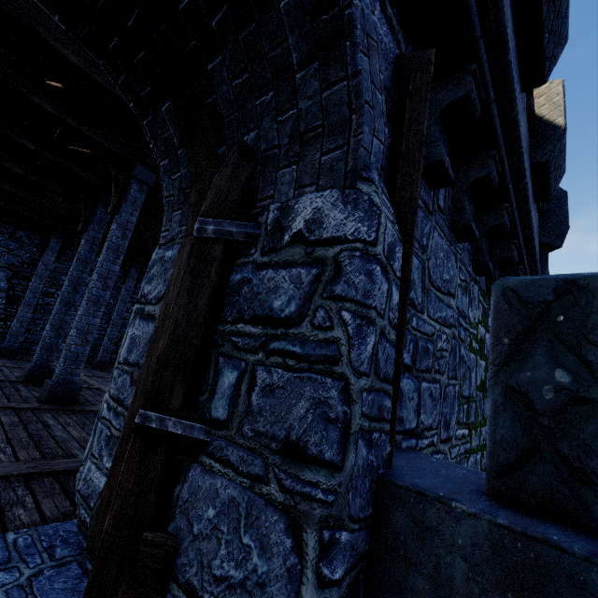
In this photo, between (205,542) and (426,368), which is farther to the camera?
(426,368)

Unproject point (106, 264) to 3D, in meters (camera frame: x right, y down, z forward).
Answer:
(-4.21, -0.74, 6.53)

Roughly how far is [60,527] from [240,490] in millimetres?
1869

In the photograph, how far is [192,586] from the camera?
130 cm

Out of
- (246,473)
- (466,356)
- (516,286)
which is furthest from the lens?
(466,356)

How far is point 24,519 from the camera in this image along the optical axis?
2.21 m

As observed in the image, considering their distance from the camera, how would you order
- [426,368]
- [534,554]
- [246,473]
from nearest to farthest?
[534,554], [246,473], [426,368]

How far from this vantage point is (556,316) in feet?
4.20

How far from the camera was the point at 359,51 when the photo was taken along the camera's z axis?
149cm

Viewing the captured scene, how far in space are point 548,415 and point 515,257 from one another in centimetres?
416

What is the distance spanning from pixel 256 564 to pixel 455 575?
0.71 m

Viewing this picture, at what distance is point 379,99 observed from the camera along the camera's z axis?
1644 millimetres

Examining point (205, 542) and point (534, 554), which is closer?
point (534, 554)

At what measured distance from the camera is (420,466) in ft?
5.16

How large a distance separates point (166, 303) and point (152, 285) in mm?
437

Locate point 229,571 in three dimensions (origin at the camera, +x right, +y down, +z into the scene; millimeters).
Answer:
(-282, 1102, 1210)

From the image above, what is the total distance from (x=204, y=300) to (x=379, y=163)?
126 cm

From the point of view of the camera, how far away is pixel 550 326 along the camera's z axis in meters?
1.28

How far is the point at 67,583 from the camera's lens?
5.52 ft

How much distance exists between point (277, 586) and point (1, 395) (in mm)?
7222

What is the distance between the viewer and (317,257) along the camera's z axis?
1.45 meters

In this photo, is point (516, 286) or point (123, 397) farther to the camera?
point (123, 397)

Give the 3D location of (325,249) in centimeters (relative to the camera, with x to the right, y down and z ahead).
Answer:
(13, -24, 143)
